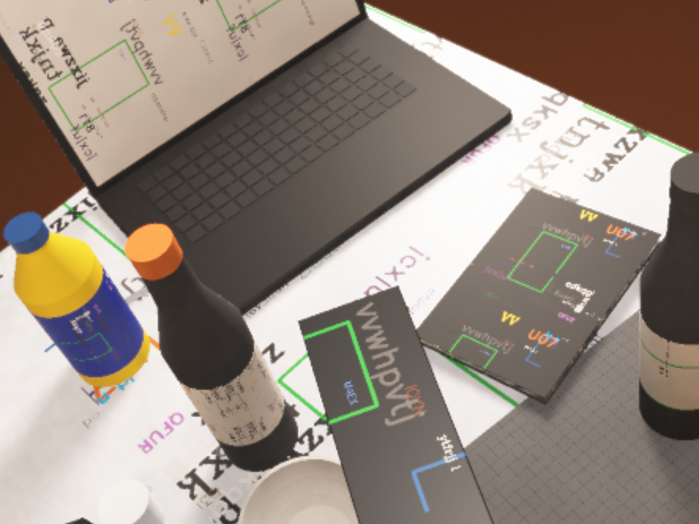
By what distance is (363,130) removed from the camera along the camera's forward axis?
3.125ft

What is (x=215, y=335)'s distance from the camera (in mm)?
639

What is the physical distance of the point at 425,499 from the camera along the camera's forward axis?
411mm

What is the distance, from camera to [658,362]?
24.74 inches

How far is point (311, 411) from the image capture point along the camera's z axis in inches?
30.43

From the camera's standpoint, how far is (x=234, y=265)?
0.88 meters

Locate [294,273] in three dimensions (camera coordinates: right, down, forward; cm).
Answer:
(-4.8, 1.0, 86.1)

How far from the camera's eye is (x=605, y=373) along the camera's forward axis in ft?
2.40

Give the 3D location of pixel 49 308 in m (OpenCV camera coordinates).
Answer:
(-0.227, 0.035, 0.755)

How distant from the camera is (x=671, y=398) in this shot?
2.131 feet

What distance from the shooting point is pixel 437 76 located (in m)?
0.98

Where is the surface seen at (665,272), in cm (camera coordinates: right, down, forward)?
(18.3, 0.6, 57.8)
